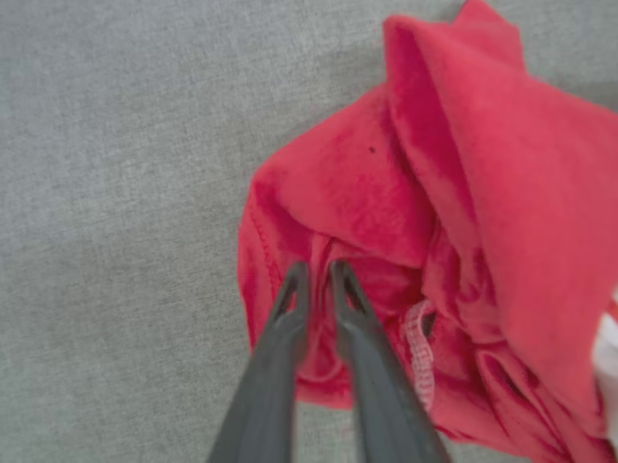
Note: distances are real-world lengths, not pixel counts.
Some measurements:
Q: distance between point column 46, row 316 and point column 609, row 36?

27.4 centimetres

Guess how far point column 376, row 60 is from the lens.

13.0 centimetres

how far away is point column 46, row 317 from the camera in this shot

14.2 centimetres

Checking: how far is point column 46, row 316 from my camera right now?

14.2 centimetres

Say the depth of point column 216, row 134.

13.7 centimetres

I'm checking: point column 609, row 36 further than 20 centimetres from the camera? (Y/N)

N

